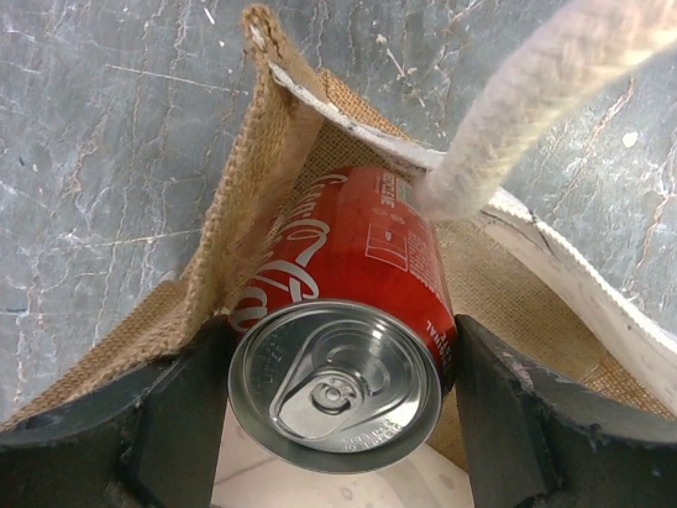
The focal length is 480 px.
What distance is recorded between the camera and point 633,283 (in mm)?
250

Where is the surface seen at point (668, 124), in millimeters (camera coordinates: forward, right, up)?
(228, 159, 63)

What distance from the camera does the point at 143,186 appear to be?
0.830 ft

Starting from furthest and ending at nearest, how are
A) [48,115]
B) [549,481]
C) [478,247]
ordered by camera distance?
1. [48,115]
2. [478,247]
3. [549,481]

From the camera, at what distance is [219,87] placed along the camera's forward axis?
23.7 centimetres

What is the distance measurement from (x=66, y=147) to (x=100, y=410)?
0.695ft

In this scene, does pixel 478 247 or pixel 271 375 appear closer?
pixel 271 375

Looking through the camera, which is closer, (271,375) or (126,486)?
(126,486)

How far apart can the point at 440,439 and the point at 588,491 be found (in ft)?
0.693

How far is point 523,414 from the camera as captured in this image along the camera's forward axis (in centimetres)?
8.3

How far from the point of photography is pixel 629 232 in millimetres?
243

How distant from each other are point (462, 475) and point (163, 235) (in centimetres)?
20.5

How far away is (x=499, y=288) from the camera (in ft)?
0.753

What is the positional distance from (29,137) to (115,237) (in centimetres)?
6.5

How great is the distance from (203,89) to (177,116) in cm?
1.9

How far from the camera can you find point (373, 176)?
0.177m

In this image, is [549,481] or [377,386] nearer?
[549,481]

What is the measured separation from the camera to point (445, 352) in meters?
0.122

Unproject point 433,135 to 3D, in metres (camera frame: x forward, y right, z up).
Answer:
(0.236, 0.046, 0.058)

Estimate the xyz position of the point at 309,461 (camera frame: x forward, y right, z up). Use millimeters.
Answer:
(128, -8, -56)

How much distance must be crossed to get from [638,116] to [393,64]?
4.74 inches

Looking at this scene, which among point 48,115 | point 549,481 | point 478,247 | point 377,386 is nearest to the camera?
point 549,481

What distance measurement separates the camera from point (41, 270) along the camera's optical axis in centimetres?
27.0
